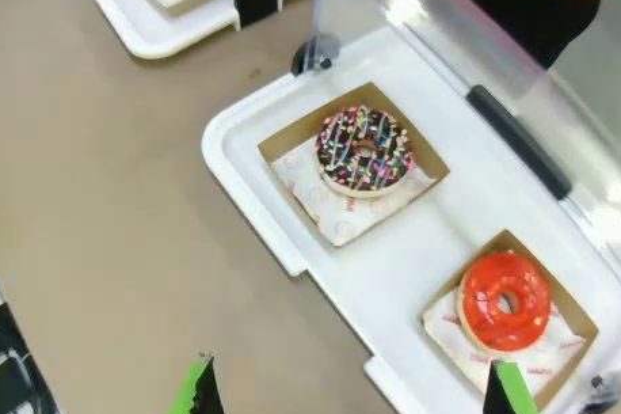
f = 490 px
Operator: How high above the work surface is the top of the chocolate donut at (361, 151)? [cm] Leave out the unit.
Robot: 4.2
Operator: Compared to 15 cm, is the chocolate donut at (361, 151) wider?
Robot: no
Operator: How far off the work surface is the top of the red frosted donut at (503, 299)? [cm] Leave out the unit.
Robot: 3.9
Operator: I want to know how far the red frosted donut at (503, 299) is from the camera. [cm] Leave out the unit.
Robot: 44.7
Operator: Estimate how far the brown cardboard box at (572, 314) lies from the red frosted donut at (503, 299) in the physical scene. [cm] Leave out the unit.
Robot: 7.4
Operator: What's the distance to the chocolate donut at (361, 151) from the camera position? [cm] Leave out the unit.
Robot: 46.9
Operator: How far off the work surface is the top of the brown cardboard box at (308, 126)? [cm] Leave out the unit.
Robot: 2.5
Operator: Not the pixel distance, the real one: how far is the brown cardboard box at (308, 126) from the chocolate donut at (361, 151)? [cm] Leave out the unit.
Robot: 6.1
